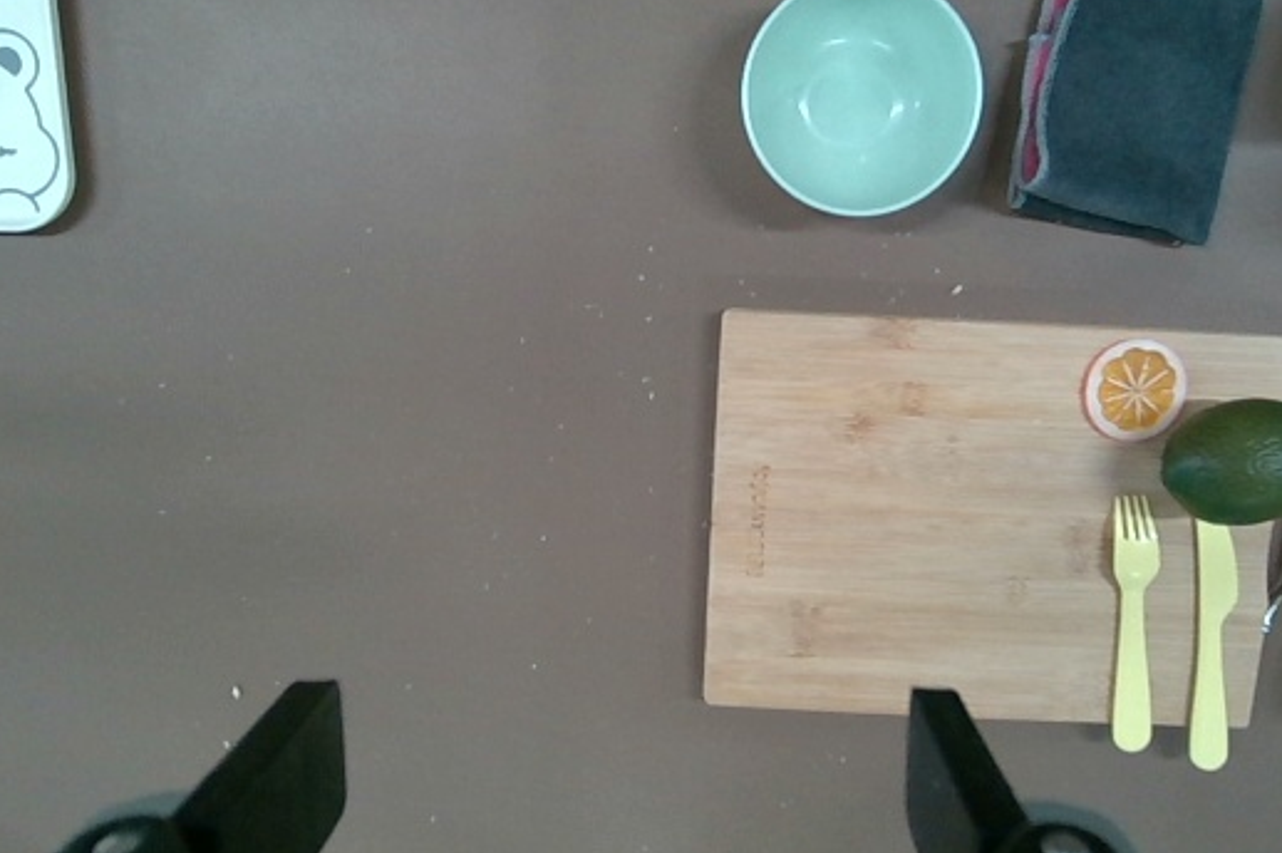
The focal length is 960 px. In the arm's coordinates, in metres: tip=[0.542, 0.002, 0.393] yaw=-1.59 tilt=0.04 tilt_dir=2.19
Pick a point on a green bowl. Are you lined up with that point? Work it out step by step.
Green bowl: at (866, 78)
Going straight down, the gripper lands at: (693, 370)
Offset right in the image ≈ 0.095 m
Offset up in the image ≈ 0.159 m
Image right, in the arm's axes = (cos(yaw), sin(yaw)) = (cos(-1.59), sin(-1.59)) = (-0.019, -1.000)
Image up, in the arm's axes = (-sin(yaw), cos(yaw)) = (1.000, -0.019)
Move = offset right × image right + offset up × image up = 0.095 × (-0.019, -1.000) + 0.159 × (1.000, -0.019) = (0.157, -0.098) m
Target = tip + move = (0.542, 0.002) + (0.157, -0.098) = (0.699, -0.096) m
Distance to move = √(0.157² + (-0.098)²) = 0.185 m
Lined up (within 0.02 m)? 0.185 ≥ 0.02, so no
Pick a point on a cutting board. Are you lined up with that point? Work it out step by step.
Cutting board: at (908, 529)
Going straight down, the gripper lands at: (693, 370)
Offset right in the image ≈ 0.123 m
Offset up in the image ≈ -0.093 m
Image right, in the arm's axes = (cos(yaw), sin(yaw)) = (cos(-1.59), sin(-1.59)) = (-0.019, -1.000)
Image up, in the arm's axes = (-sin(yaw), cos(yaw)) = (1.000, -0.019)
Move = offset right × image right + offset up × image up = 0.123 × (-0.019, -1.000) + (-0.093) × (1.000, -0.019) = (-0.095, -0.121) m
Target = tip + move = (0.542, 0.002) + (-0.095, -0.121) = (0.447, -0.119) m
Distance to move = √((-0.095)² + (-0.121)²) = 0.154 m
Lined up (within 0.02 m)? 0.154 ≥ 0.02, so no
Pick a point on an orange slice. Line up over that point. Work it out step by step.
Orange slice: at (1134, 388)
Going straight down, the gripper lands at: (693, 370)
Offset right in the image ≈ 0.245 m
Offset up in the image ≈ -0.010 m
Image right, in the arm's axes = (cos(yaw), sin(yaw)) = (cos(-1.59), sin(-1.59)) = (-0.019, -1.000)
Image up, in the arm's axes = (-sin(yaw), cos(yaw)) = (1.000, -0.019)
Move = offset right × image right + offset up × image up = 0.245 × (-0.019, -1.000) + (-0.010) × (1.000, -0.019) = (-0.015, -0.245) m
Target = tip + move = (0.542, 0.002) + (-0.015, -0.245) = (0.527, -0.243) m
Distance to move = √((-0.015)² + (-0.245)²) = 0.245 m
Lined up before moving (within 0.02 m)? 0.245 ≥ 0.02, so no
